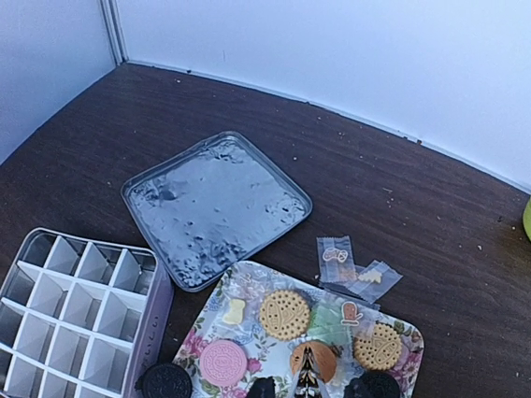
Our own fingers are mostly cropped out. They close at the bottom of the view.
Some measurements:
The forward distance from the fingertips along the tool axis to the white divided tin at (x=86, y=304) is 13.9 cm.
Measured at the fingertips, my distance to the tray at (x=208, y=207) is 31.1 cm.
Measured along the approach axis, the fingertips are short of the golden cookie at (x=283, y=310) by 16.8 cm.
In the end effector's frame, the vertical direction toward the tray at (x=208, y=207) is down.
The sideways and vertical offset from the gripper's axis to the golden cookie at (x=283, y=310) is 2.1 cm left and 10.4 cm down.
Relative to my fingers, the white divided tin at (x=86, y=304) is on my left.
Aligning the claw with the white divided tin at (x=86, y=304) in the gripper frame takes 21.8 cm left and 9.1 cm down.
